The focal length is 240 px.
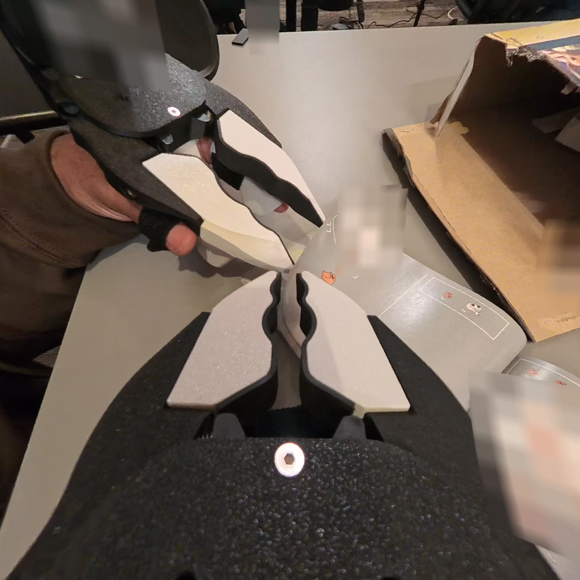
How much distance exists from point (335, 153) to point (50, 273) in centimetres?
29.3

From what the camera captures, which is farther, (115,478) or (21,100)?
(21,100)

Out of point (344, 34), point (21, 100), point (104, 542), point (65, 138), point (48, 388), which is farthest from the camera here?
point (21, 100)

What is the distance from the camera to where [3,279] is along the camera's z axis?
183 millimetres

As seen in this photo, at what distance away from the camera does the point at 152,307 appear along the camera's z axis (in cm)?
20.2

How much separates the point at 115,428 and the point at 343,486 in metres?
0.053

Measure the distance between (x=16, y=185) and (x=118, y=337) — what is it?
0.118 metres

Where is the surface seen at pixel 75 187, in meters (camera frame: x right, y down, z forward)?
(-0.134, -0.064, 0.152)

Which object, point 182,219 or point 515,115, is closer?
point 182,219

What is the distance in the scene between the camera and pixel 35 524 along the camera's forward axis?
0.477 feet

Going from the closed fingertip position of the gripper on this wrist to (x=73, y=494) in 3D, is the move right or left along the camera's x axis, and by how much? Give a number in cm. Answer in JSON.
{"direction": "left", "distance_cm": 4.1}

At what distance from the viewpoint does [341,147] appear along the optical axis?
0.278 metres

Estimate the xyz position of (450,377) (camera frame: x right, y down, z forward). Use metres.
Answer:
(0.099, 0.054, 0.150)

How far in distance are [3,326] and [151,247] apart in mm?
174

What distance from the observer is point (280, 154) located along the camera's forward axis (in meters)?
0.162

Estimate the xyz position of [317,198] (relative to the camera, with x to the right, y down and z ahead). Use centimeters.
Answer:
(2.8, -9.3, 24.7)

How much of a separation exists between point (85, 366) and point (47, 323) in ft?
0.279

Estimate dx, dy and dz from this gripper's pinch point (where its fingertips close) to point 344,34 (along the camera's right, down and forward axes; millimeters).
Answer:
(86, -393, 238)

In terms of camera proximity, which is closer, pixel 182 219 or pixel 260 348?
pixel 260 348

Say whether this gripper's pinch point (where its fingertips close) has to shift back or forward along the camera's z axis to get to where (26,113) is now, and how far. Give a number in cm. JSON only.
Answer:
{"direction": "forward", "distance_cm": 28.2}

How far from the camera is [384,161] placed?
0.880 ft

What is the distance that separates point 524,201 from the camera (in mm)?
240

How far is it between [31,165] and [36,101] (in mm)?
460

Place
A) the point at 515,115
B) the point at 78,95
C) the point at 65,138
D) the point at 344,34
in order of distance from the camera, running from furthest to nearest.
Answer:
1. the point at 344,34
2. the point at 515,115
3. the point at 65,138
4. the point at 78,95

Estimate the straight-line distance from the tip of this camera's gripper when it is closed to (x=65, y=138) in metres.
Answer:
0.163

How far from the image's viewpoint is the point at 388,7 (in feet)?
7.207

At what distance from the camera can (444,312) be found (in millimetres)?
172
